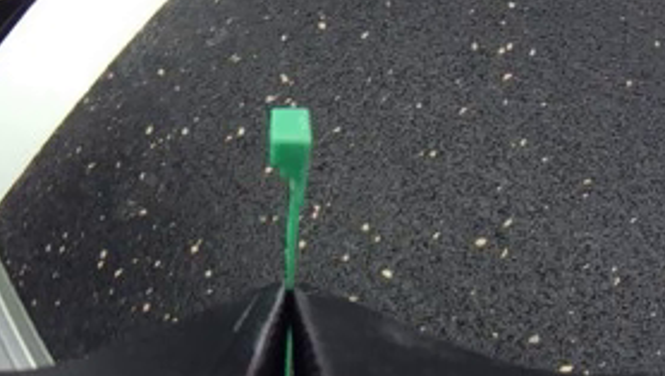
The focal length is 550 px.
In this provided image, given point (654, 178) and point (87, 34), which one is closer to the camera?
point (654, 178)

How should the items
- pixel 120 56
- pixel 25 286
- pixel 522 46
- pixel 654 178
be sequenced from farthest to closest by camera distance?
pixel 120 56 → pixel 25 286 → pixel 522 46 → pixel 654 178

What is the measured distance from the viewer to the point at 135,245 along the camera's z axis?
39.1 cm

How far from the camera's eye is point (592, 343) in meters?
0.276

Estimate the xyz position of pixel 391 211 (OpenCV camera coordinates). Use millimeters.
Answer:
(37, 15, 338)

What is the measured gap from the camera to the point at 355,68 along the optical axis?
14.87 inches

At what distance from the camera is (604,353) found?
0.893 ft

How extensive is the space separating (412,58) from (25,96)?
1.346ft

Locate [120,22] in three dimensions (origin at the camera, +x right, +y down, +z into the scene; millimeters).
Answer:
(-208, -162, 491)

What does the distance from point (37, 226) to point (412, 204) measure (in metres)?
0.325

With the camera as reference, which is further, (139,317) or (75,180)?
(75,180)

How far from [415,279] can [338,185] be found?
0.080 metres

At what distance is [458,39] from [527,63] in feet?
0.170

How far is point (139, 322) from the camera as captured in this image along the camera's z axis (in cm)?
36.9

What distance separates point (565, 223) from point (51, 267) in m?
0.391

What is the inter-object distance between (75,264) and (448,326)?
0.958 feet

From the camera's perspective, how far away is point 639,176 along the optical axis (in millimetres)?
294

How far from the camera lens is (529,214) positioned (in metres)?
0.310

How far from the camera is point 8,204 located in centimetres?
45.2

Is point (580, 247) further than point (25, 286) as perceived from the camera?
No

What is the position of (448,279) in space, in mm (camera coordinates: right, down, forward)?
(69, 54, 315)

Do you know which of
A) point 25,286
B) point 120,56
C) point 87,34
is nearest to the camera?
point 25,286

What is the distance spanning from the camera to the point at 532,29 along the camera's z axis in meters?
0.344
